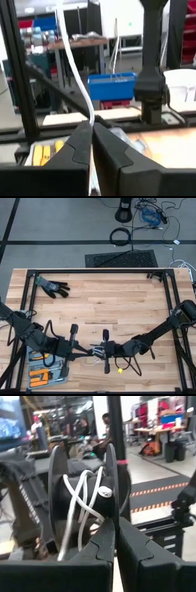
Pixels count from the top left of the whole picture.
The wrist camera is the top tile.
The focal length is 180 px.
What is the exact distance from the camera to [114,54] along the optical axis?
4.372m

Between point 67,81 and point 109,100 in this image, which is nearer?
point 109,100

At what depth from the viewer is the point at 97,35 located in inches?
84.37

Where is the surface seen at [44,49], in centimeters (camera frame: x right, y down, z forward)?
(-67.9, -62.2, 217.8)

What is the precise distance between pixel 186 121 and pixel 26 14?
4.490 metres

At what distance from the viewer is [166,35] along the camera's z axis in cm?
437.8

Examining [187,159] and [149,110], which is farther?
[149,110]

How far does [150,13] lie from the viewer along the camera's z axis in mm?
453

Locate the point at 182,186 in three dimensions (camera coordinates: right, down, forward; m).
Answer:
(0.017, 0.018, 0.039)

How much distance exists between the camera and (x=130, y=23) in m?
4.298

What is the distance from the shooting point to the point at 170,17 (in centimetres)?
400.7

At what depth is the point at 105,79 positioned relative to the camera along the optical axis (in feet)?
6.716

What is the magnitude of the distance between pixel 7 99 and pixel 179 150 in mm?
3417

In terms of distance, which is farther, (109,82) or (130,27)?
(130,27)

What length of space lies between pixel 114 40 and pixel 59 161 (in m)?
4.647

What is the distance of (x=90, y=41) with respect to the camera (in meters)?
2.108

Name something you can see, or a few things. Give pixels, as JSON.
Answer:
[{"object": "white cord", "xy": [73, 66]}]

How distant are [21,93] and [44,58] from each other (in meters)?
1.797
